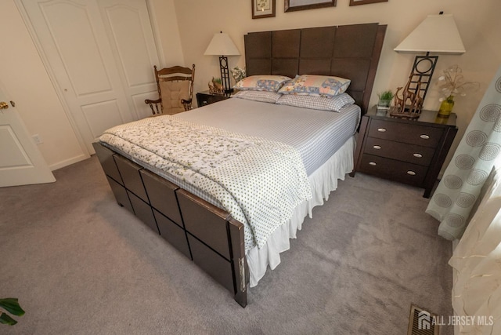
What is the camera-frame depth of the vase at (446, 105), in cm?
188.2
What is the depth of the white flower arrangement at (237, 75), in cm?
311.8
